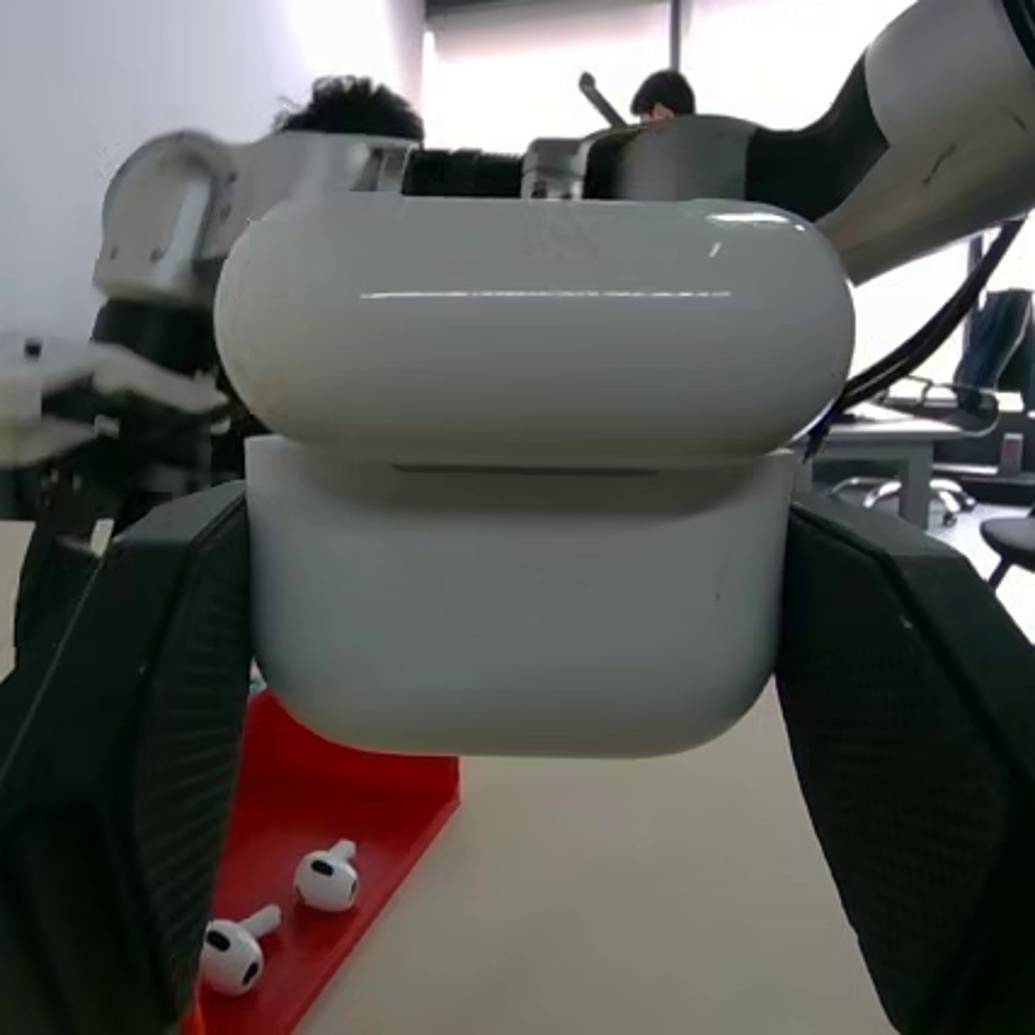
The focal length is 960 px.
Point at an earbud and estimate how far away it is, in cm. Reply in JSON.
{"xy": [328, 878], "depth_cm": 29.0}
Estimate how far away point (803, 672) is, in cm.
8.6
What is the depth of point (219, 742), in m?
0.078
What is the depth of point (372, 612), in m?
0.087
